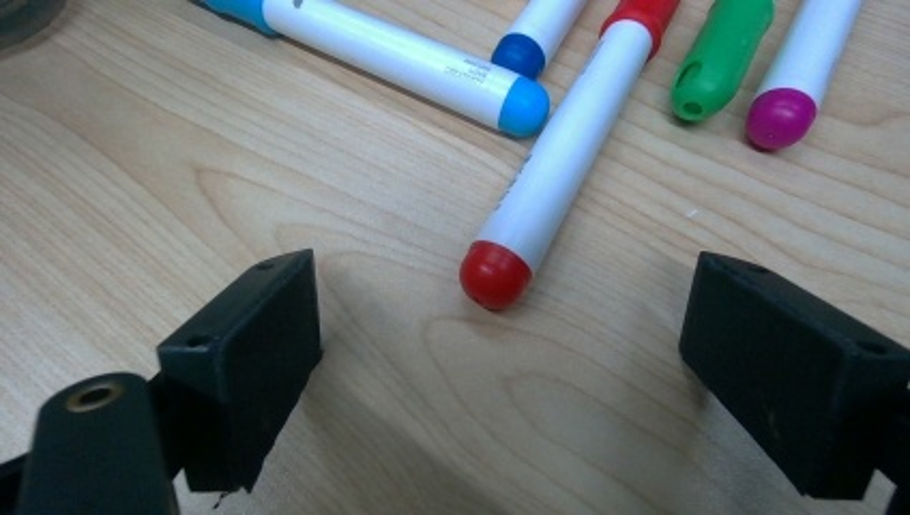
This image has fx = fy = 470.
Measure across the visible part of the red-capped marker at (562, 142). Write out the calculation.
Real size ≈ 1.5 cm
Edge pixels: (542, 131), (593, 161)
Size in the image = √((593 - 542)² + (161 - 131)²) = 59 px
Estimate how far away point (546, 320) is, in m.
0.10
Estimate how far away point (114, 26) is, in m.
0.15
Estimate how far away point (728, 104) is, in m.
0.14
